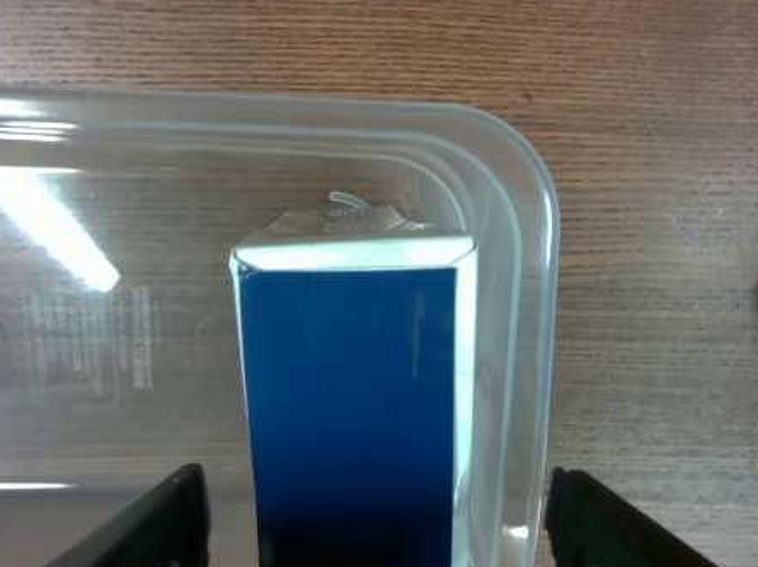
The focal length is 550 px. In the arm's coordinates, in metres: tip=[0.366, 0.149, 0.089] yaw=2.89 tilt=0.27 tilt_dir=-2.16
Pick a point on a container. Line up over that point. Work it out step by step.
Container: pixel (60, 205)
Where the gripper would land: (392, 491)
Error right in the picture ≈ -0.100 m
Error up in the picture ≈ 0.046 m
Picture right, in the arm's axes = (cos(yaw), sin(yaw)) = (cos(2.89), sin(2.89)) = (-0.969, 0.249)
Picture up, in the arm's axes = (-sin(yaw), cos(yaw)) = (-0.249, -0.969)
Move = error right × picture right + error up × picture up = -0.100 × (-0.969, 0.249) + 0.046 × (-0.249, -0.969) = (0.085, -0.069) m
Target = tip + move = (0.366, 0.149) + (0.085, -0.069) = (0.451, 0.080) m
Length of the move = √(0.085² + (-0.069)²) = 0.109 m
Lined up already (within 0.02 m)? 0.109 ≥ 0.02, so no
